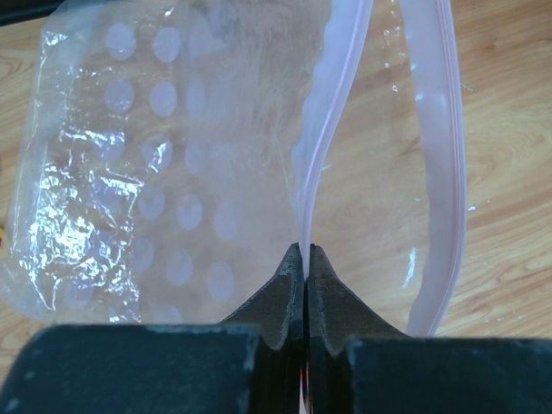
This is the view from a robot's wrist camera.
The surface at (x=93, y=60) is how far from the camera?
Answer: 12.8 in
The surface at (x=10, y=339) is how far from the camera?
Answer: 12.7 in
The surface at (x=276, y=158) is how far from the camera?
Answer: 12.8 in
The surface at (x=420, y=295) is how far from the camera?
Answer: 12.2 in
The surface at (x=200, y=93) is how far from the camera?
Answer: 12.7 in
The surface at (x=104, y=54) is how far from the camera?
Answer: 12.8 in
